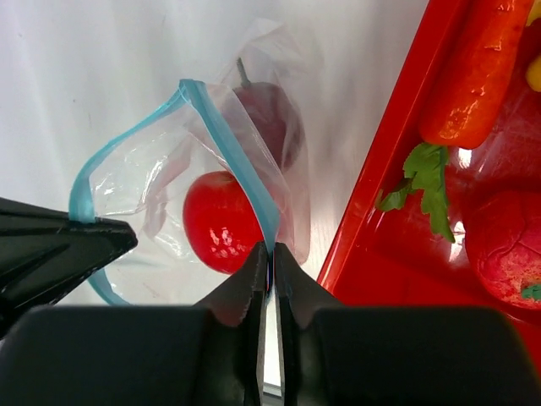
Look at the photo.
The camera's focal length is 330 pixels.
What's the distance from the claw tips to the wrinkled red round fruit near (504, 227)? Roughly is fine.
Answer:
That's about 14 cm.
What's the distance from the claw tips to the red tray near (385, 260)? Roughly is fine.
Answer:
That's about 16 cm.
